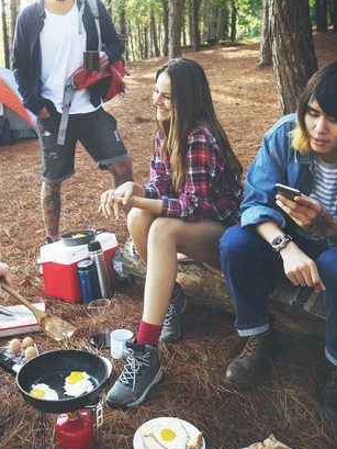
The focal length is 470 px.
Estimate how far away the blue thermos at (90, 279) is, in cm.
313.9
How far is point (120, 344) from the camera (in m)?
2.582
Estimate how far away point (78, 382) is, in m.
1.991
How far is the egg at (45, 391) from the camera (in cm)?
192.6
